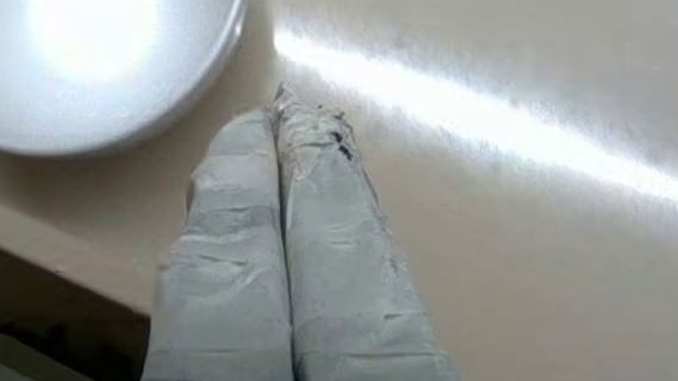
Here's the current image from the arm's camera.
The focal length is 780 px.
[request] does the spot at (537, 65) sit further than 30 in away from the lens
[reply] No.
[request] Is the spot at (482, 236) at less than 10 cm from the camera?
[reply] No.
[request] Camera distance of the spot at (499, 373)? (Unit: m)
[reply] Approximately 0.271 m.
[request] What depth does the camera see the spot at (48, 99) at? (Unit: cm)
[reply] Approximately 25.3 cm.
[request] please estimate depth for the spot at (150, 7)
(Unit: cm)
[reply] Approximately 27.5 cm.
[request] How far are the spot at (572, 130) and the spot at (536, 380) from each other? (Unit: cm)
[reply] Approximately 8.5 cm.
